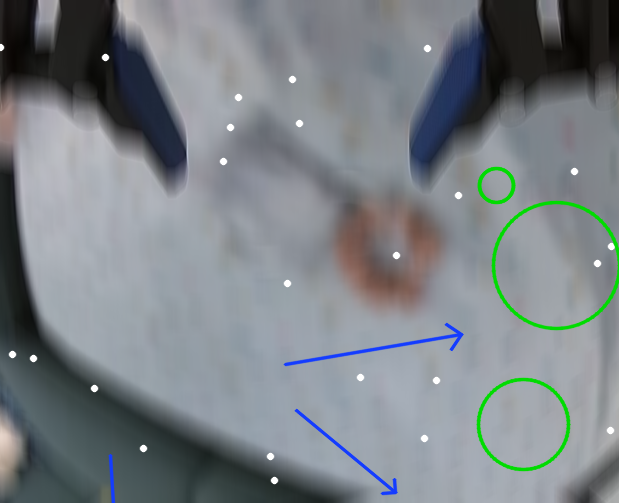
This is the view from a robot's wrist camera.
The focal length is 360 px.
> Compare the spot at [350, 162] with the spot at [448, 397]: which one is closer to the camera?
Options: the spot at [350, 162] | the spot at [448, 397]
the spot at [350, 162]
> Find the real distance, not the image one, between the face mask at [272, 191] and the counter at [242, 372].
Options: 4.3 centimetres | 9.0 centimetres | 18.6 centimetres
18.6 centimetres
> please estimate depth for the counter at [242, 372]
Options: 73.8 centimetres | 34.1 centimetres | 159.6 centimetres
34.1 centimetres
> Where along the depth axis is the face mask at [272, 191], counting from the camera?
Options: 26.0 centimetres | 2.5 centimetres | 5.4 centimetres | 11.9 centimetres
26.0 centimetres
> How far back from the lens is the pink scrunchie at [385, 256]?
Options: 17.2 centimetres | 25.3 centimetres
25.3 centimetres
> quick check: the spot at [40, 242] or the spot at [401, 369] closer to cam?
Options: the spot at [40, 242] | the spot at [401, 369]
the spot at [401, 369]
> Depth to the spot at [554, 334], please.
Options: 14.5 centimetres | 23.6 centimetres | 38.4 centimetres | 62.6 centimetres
23.6 centimetres
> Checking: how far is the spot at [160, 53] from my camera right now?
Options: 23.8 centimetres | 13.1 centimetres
23.8 centimetres
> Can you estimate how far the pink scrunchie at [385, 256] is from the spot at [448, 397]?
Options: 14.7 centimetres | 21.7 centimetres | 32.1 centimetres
14.7 centimetres
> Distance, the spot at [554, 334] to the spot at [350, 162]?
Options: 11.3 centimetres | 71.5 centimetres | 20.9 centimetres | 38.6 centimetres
20.9 centimetres
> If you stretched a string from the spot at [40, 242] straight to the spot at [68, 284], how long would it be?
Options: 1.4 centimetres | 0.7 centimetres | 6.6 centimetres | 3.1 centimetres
6.6 centimetres
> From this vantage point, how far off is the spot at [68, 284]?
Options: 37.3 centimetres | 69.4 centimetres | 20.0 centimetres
37.3 centimetres
